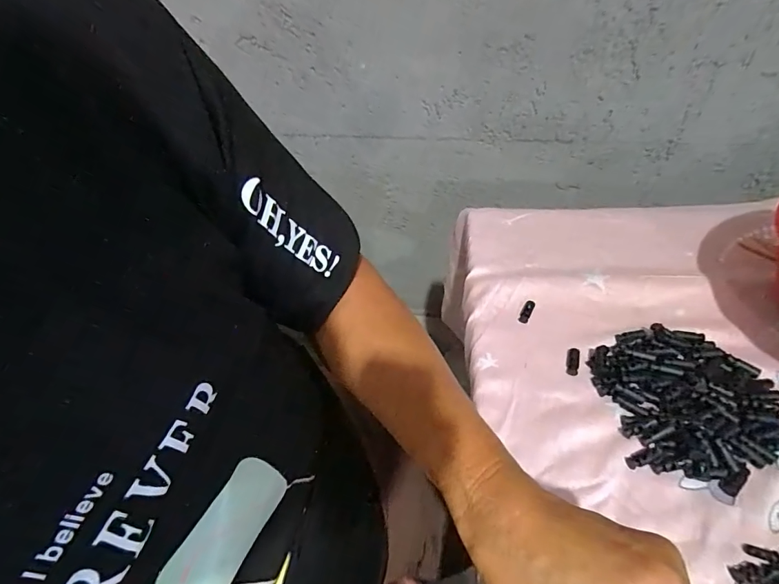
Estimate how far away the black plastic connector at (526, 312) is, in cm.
42.0
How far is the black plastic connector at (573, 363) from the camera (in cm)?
37.7
